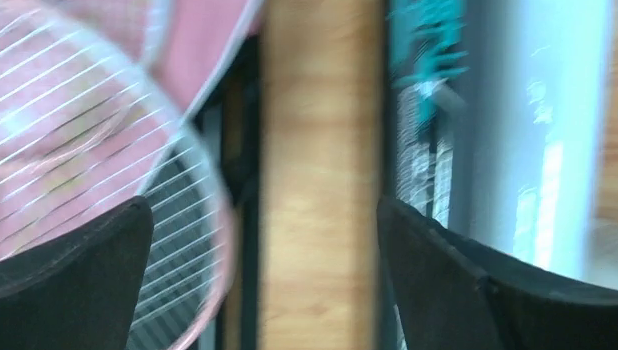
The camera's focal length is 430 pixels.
1. hey which is further back, the point at x=335, y=203 or the point at x=28, y=107
the point at x=335, y=203
2. Is the point at x=593, y=229 nearer than 5 in to the camera or not? Answer yes or no.
no
3. Please estimate how far the point at x=593, y=229 lies from the point at x=315, y=345. [inches]
about 8.5 in
4. Next, the distance between the point at x=132, y=157 and the point at x=28, y=107. [inches]
about 2.5 in
5. What's the range from the camera to the point at x=597, y=280, in inches?
about 11.1 in
6. Can you tell how far the point at x=371, y=173 is from the camera, in inches?
about 11.6 in
7. How far away from the viewer does the point at x=315, y=345 sit, in inches?
about 12.4 in
8. Determine the distance from the point at x=371, y=173 to the point at x=335, y=203. [inches]
about 1.2 in
